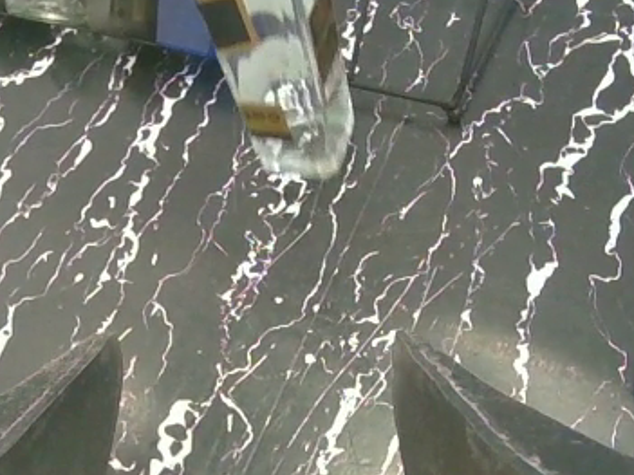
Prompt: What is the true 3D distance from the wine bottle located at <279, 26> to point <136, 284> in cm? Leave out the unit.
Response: 21.4

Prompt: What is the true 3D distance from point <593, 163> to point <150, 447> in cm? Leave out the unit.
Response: 35.2

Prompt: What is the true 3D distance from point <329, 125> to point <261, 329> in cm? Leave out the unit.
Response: 14.4

